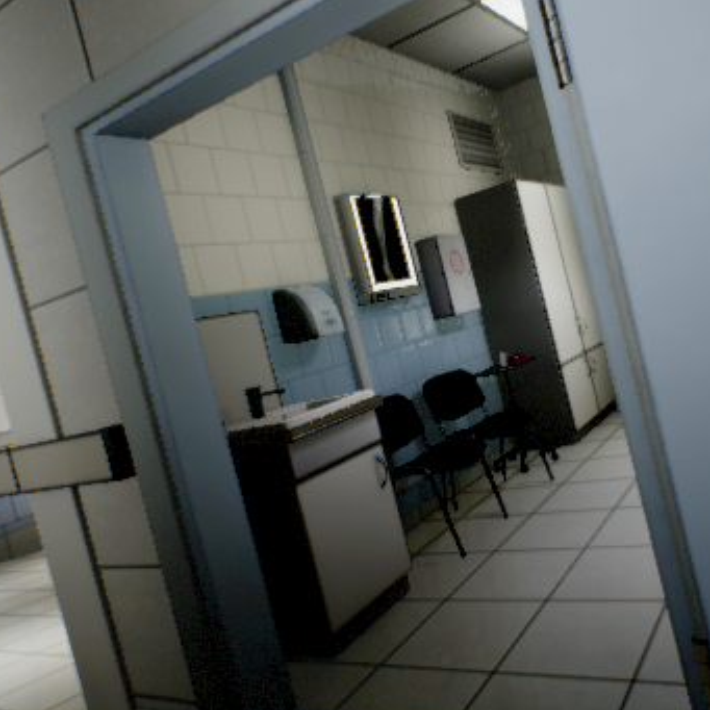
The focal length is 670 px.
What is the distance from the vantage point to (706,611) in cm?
122

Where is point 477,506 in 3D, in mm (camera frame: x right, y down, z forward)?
(810, 964, 4219)

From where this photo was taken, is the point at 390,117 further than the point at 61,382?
Yes

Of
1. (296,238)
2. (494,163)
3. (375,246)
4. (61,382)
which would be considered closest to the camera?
(61,382)

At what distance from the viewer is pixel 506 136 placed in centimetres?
645

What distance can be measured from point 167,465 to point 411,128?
3602 mm

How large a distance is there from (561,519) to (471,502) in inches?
34.8

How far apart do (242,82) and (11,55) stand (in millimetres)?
926

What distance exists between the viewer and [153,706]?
104 inches

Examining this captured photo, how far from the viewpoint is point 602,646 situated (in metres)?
2.22

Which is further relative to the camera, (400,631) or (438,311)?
(438,311)

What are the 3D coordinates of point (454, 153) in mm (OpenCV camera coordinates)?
(877, -1725, 5536)

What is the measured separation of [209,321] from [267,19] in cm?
176

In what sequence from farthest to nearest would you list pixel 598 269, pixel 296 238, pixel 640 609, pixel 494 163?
1. pixel 494 163
2. pixel 296 238
3. pixel 640 609
4. pixel 598 269

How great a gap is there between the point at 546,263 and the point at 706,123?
420 centimetres

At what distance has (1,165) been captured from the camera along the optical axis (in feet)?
8.58

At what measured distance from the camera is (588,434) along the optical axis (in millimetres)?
5262

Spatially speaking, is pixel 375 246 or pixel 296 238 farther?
pixel 375 246

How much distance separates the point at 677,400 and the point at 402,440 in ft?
9.15

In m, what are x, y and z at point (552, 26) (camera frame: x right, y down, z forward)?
(0.40, -0.67, 1.27)

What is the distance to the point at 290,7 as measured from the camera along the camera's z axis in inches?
67.1

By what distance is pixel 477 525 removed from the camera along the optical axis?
3865 millimetres

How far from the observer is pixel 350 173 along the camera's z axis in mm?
4374
